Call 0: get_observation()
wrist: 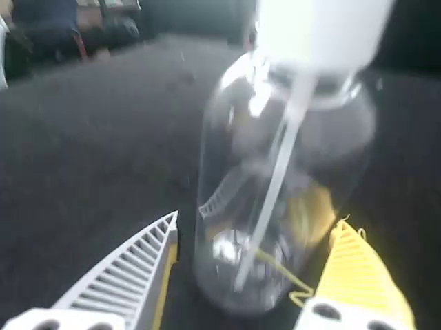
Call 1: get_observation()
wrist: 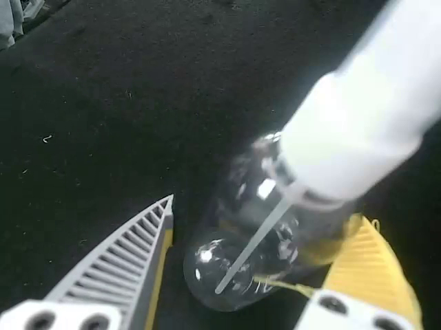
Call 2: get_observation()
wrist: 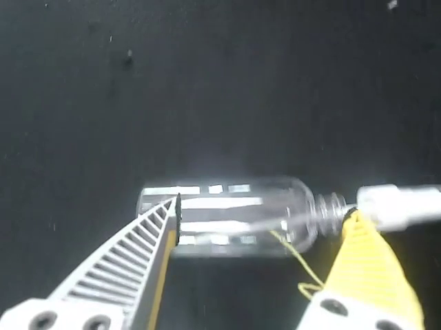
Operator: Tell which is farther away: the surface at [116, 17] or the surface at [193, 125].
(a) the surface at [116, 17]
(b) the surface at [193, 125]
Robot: (a)
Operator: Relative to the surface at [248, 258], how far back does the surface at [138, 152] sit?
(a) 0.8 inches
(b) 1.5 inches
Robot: (b)
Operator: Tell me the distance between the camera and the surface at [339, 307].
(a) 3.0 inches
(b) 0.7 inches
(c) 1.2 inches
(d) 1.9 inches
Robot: (a)
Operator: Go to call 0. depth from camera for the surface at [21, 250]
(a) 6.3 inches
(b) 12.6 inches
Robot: (a)
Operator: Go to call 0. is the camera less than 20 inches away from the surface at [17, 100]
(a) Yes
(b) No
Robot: (a)
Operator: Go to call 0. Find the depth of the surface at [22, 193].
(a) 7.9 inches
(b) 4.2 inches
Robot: (a)
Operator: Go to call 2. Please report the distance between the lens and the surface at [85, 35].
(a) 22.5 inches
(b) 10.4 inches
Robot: (b)
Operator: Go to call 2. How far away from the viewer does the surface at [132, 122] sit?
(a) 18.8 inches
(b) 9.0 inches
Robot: (b)
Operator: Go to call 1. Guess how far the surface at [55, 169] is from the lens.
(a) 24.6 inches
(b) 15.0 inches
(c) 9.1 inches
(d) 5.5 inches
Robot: (c)
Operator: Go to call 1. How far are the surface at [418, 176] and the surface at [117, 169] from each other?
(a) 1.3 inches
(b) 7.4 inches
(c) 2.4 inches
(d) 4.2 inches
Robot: (b)
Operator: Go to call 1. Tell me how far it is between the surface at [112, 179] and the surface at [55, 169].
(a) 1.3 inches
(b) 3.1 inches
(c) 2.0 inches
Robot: (c)
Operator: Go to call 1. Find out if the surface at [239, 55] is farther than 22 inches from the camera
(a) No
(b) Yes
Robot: (a)
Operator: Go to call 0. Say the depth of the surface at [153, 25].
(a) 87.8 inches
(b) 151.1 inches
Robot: (a)
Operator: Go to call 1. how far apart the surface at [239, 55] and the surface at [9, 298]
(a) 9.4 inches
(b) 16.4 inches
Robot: (a)
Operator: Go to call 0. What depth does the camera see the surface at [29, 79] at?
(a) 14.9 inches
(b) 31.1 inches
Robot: (a)
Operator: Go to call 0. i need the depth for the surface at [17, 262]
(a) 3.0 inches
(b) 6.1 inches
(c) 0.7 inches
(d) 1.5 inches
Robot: (b)
